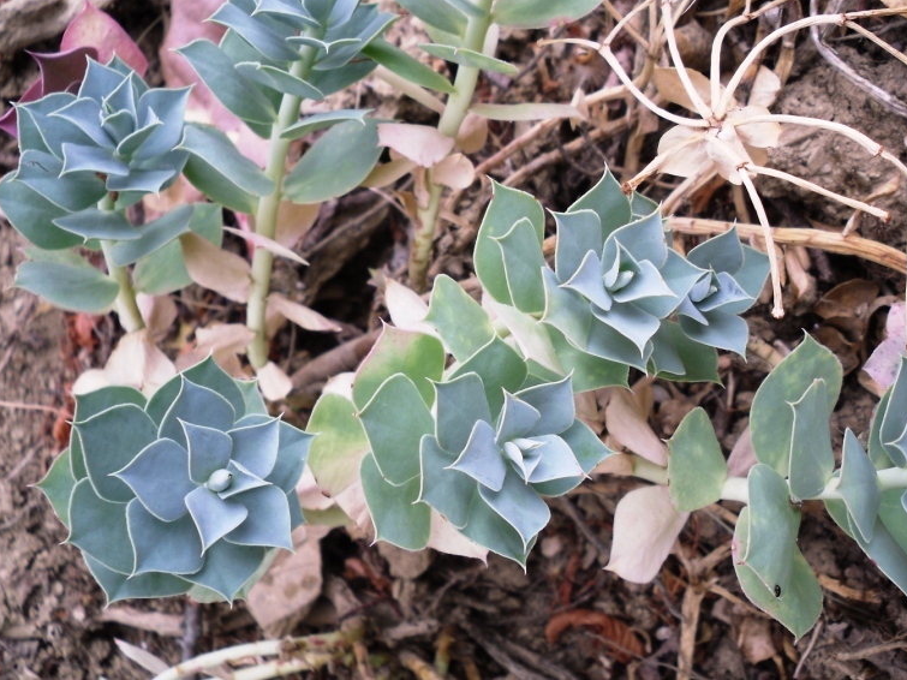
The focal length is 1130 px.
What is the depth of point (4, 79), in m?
0.320
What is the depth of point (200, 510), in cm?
19.6
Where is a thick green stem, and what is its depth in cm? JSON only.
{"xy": [457, 108], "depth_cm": 25.9}
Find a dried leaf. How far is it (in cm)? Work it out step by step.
Position in the image: (644, 534)
Edge pixels: (627, 580), (661, 485)
Apparent size = √((661 − 627)² + (580 − 485)²) = 101 px
Actual size ≈ 2.0 cm
Distance = focal length × actual size / apparent size = 1130 × 2.0 / 101 = 22.4 cm
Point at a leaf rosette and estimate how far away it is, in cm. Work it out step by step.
Position in the image: (178, 487)
Edge pixels: (53, 503), (303, 467)
Apparent size = √((303 − 53)² + (503 − 467)²) = 253 px
Actual size ≈ 4.5 cm
Distance = focal length × actual size / apparent size = 1130 × 4.5 / 253 = 20.1 cm
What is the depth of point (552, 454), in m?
0.197
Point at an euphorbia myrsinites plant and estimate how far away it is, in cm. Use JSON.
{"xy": [464, 358], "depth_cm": 22.0}
